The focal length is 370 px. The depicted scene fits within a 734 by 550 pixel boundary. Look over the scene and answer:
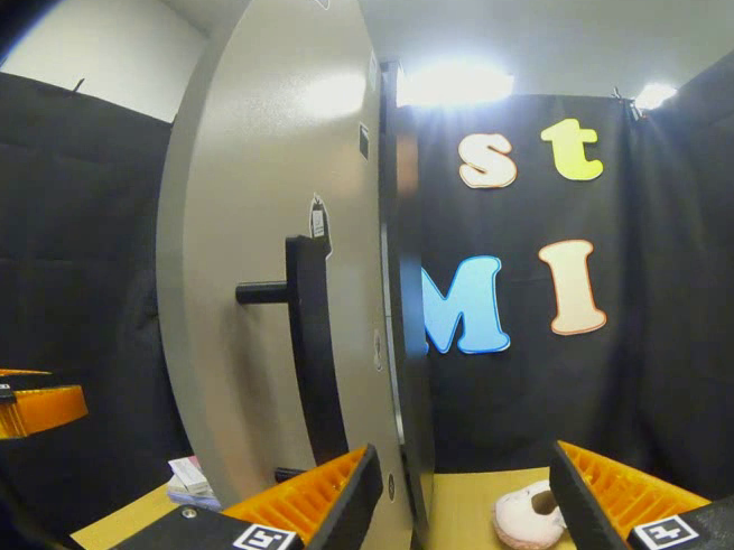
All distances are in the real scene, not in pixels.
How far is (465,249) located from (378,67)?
680 mm

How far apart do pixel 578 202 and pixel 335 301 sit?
3.152 feet

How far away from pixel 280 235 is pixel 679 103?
1.19m

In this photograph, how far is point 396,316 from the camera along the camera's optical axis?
1.386 feet

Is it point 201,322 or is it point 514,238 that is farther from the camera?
point 514,238

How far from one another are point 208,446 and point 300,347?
0.228ft

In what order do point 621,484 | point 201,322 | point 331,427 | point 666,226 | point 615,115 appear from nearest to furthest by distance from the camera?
point 621,484
point 201,322
point 331,427
point 666,226
point 615,115

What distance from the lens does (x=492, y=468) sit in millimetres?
779

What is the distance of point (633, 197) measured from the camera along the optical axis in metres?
0.87

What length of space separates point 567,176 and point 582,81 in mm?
793

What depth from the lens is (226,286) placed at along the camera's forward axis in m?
0.16

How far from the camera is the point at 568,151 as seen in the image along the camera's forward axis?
977 millimetres

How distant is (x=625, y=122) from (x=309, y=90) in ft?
4.12

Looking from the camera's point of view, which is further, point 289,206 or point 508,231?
point 508,231

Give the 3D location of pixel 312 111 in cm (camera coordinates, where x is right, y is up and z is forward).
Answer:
(-5.0, 14.1, 25.0)

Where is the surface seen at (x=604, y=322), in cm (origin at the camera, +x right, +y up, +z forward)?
(63.8, -14.6, 81.2)

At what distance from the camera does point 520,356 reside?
86.0 centimetres

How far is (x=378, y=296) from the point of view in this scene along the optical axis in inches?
15.92

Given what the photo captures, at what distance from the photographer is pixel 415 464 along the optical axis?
1.360 ft

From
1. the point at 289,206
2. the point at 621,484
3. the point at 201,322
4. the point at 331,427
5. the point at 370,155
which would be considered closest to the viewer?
the point at 621,484

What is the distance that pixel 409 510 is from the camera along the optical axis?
398 mm

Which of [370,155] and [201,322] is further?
[370,155]

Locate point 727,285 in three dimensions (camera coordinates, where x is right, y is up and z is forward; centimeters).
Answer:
(79.5, -1.7, 49.7)
